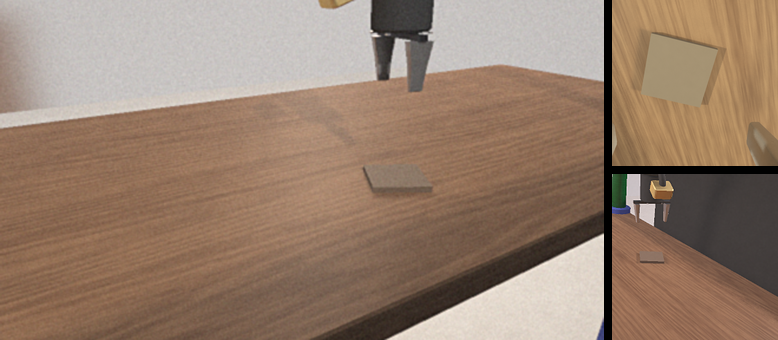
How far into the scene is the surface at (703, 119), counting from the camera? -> 0.208 meters
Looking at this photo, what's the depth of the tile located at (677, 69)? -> 0.180 meters
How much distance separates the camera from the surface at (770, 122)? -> 0.212 meters
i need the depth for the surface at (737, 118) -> 0.209 meters
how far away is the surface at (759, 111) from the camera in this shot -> 0.206 meters
